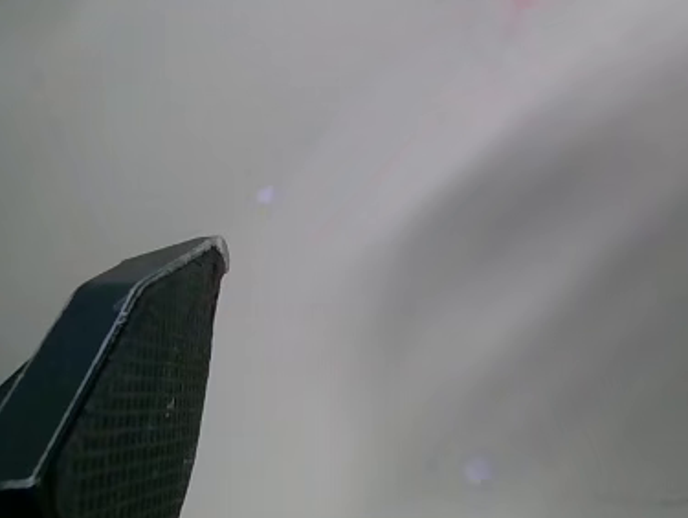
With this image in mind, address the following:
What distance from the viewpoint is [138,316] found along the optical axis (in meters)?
0.07

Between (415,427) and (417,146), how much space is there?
74 millimetres

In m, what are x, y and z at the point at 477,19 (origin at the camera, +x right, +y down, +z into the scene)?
(0.038, -0.068, 0.199)

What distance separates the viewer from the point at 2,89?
0.28 meters

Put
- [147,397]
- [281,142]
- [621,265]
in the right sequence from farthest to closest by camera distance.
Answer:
[281,142]
[621,265]
[147,397]

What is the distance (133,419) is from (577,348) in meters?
0.11

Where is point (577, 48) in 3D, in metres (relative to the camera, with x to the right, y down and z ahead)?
(0.061, -0.055, 0.181)

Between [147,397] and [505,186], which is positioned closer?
[147,397]

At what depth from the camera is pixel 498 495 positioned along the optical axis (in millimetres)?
149

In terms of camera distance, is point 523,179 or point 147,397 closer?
point 147,397

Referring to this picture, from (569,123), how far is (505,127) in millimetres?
17

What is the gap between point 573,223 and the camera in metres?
0.17

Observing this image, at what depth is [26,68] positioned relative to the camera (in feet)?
0.91

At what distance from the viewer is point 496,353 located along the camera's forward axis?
0.531ft

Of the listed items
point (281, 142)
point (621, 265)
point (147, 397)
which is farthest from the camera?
point (281, 142)

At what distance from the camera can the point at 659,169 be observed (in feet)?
0.53

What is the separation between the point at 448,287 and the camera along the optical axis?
0.570ft

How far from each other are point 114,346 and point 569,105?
5.51 inches

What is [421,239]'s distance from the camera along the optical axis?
18.2cm

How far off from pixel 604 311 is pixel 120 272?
108 millimetres

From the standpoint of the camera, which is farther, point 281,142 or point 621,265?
point 281,142

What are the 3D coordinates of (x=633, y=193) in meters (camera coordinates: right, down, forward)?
(0.067, -0.015, 0.161)

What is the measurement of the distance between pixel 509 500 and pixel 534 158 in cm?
8.0
